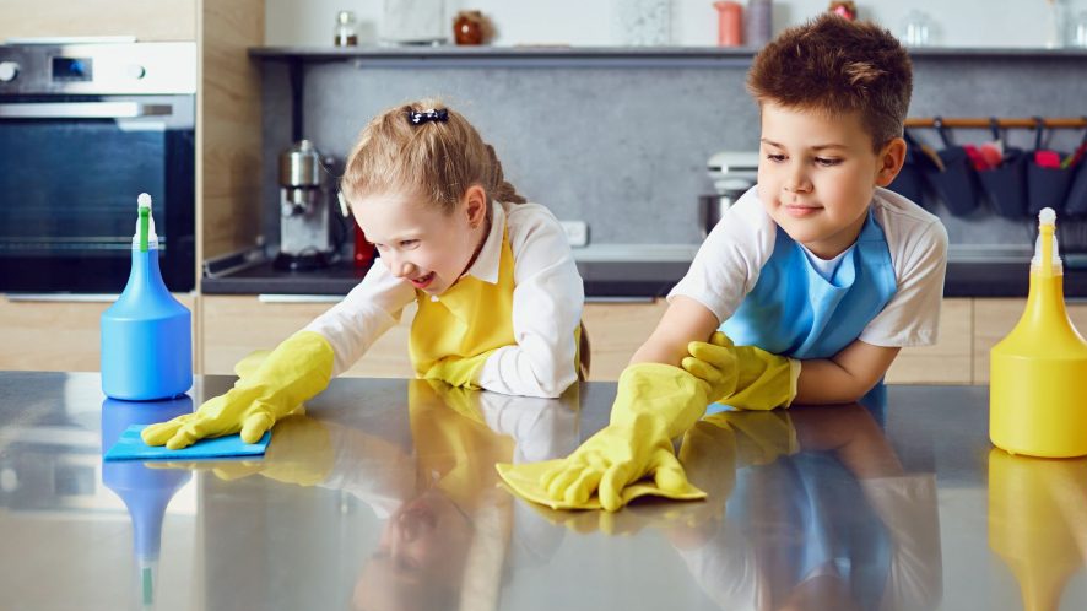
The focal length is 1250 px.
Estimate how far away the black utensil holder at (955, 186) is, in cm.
323.2
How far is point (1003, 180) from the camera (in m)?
3.23
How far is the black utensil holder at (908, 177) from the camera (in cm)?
322.7
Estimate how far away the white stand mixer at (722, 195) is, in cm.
309.0
